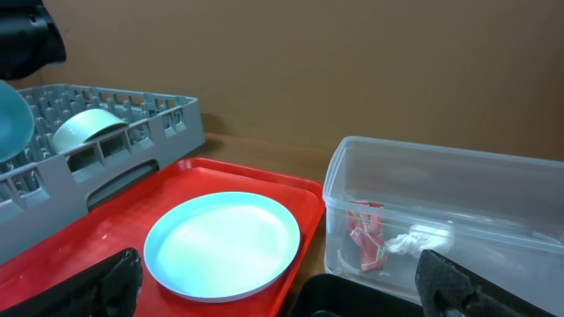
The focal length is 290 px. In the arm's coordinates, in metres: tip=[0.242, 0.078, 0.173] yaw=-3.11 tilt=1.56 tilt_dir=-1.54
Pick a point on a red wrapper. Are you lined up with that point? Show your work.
Red wrapper: at (365, 224)
Where the gripper would land if lowered vertically: below the image
Offset right in the image ≈ 0.084 m
Offset up in the image ≈ 0.149 m
Image right, in the arm's axes = (cos(yaw), sin(yaw)) = (cos(-3.11), sin(-3.11)) = (-1.000, -0.032)
Image up, in the arm's axes = (-sin(yaw), cos(yaw)) = (0.032, -1.000)
Move = offset right × image right + offset up × image up = 0.084 × (-1.000, -0.032) + 0.149 × (0.032, -1.000) = (-0.079, -0.152) m
Target = tip + move = (0.242, 0.078) + (-0.079, -0.152) = (0.163, -0.074) m
Distance to move = √((-0.079)² + (-0.152)²) = 0.171 m
Lined up (within 0.02 m)? 0.171 ≥ 0.02, so no
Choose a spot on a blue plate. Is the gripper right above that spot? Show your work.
Blue plate: at (16, 115)
Where the gripper would land if lowered vertically: below the image
Offset right in the image ≈ -0.321 m
Offset up in the image ≈ 0.261 m
Image right, in the arm's axes = (cos(yaw), sin(yaw)) = (cos(-3.11), sin(-3.11)) = (-1.000, -0.032)
Image up, in the arm's axes = (-sin(yaw), cos(yaw)) = (0.032, -1.000)
Move = offset right × image right + offset up × image up = -0.321 × (-1.000, -0.032) + 0.261 × (0.032, -1.000) = (0.329, -0.251) m
Target = tip + move = (0.242, 0.078) + (0.329, -0.251) = (0.571, -0.173) m
Distance to move = √(0.329² + (-0.251)²) = 0.414 m
Lined up (within 0.02 m)? 0.414 ≥ 0.02, so no
